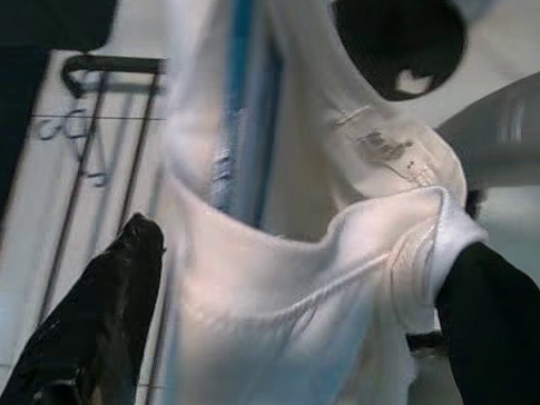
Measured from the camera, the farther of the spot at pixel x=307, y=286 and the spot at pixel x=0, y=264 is the spot at pixel x=0, y=264.
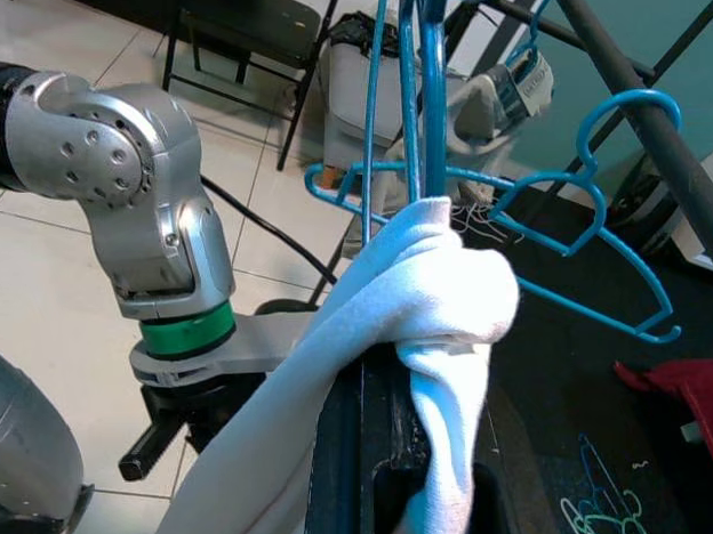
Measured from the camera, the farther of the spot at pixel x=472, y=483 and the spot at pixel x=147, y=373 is the spot at pixel x=147, y=373.
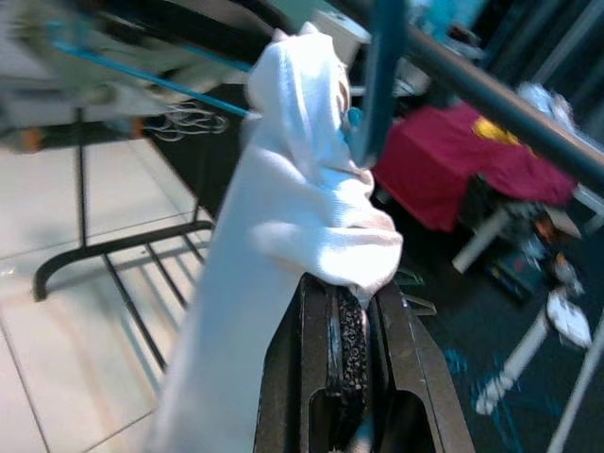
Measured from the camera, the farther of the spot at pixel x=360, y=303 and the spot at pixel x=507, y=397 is the spot at pixel x=507, y=397.
